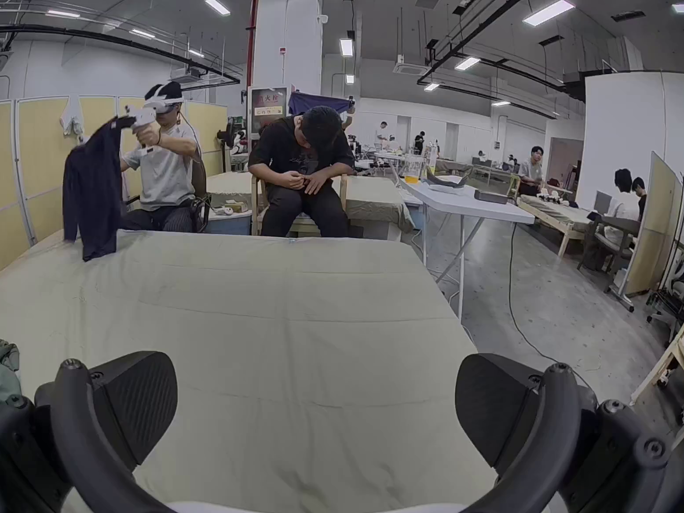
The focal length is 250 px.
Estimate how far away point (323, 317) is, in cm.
57.3
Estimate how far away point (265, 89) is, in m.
3.33
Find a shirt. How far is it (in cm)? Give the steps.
Pixel: (277, 148)
Edges: (259, 138), (354, 162)
Size in the image = √((354 - 259)² + (162 - 138)²) = 98 px
Real size ≈ 57.0 cm
Depth = focal length · real size / size in the image = 250 · 57.0 / 98 = 145.4 cm
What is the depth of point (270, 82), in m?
3.43
